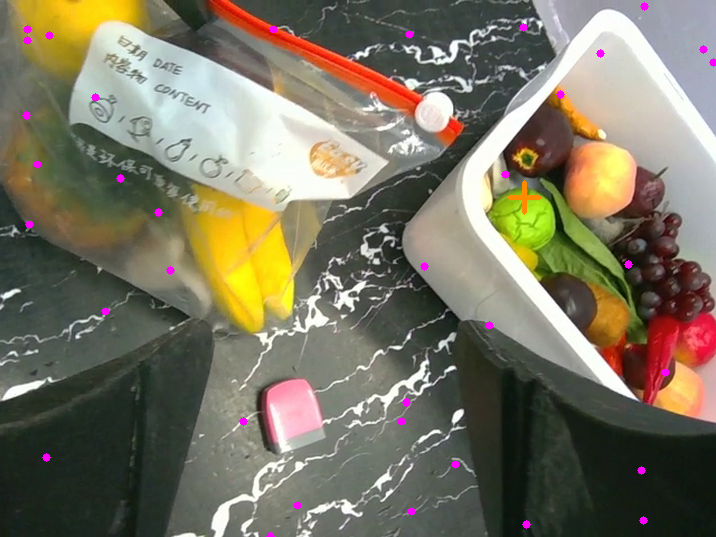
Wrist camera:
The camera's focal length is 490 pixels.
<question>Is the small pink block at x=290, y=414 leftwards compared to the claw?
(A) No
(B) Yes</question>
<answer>(B) Yes</answer>
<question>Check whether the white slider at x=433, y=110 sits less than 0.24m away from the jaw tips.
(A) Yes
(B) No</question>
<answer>(A) Yes</answer>
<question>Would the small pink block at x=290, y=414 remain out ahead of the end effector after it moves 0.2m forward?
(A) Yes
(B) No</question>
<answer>(B) No</answer>
